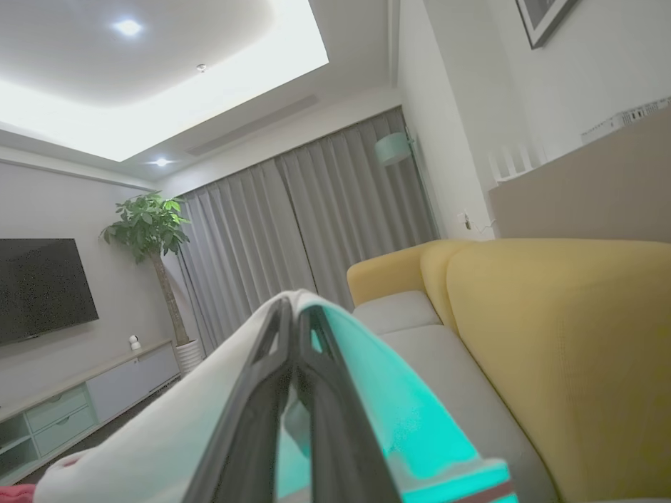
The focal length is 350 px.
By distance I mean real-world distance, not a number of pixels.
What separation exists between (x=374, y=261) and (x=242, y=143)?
2129 millimetres

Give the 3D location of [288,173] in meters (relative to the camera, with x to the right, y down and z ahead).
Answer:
(-0.542, -0.883, 4.042)

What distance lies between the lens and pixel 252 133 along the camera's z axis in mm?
4015

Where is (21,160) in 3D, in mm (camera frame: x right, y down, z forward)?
(-2477, -735, 2512)

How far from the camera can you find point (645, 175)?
73.3cm

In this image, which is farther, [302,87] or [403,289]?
[302,87]

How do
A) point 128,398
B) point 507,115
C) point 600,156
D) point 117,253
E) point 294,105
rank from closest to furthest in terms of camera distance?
point 600,156
point 507,115
point 128,398
point 117,253
point 294,105

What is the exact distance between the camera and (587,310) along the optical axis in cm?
57.6

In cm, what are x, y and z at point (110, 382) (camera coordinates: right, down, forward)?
(-164.2, 95.8, 231.0)

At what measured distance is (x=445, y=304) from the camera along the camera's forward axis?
70.19 inches

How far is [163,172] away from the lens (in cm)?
410.8

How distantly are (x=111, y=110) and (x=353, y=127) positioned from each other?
236.9 cm

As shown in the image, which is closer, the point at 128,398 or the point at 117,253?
the point at 128,398

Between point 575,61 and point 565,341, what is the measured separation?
1203mm

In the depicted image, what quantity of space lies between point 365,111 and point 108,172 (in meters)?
2.763

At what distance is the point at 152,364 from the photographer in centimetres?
279.1

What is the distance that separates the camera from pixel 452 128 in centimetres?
209.5

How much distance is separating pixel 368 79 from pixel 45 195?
10.330ft

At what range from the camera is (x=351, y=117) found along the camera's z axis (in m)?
3.908

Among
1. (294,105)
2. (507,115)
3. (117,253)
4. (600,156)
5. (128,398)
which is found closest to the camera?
(600,156)

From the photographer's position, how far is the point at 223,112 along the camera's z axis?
324.6cm

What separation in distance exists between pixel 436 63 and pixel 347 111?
2.001m

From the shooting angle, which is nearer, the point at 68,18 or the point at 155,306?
the point at 68,18
